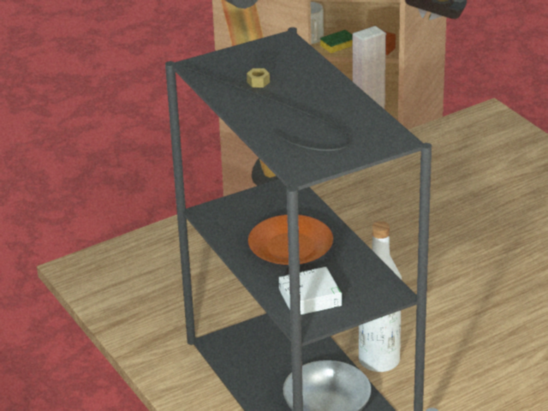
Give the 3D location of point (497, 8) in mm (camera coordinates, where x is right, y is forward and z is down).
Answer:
(839, 5885, -736)

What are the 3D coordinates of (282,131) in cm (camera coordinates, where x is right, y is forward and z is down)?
(1.3, 243.7, -11.5)

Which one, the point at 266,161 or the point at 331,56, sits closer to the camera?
the point at 266,161

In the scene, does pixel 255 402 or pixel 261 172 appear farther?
pixel 261 172

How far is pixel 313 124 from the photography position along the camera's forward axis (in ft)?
8.04

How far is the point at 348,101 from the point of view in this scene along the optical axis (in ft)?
8.22

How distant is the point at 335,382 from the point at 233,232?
34.2 centimetres

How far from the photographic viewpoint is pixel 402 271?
123.12 inches

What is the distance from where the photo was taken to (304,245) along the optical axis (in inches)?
105.81

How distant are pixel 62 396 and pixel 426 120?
49.25 inches

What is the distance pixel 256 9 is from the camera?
288.2 centimetres

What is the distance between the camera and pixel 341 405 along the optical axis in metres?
2.79

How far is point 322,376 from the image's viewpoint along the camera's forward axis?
9.307 ft

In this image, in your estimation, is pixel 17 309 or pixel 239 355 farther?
pixel 17 309

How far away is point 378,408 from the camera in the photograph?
278.9 cm

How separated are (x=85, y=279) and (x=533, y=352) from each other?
897 millimetres

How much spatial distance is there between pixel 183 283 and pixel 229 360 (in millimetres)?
169
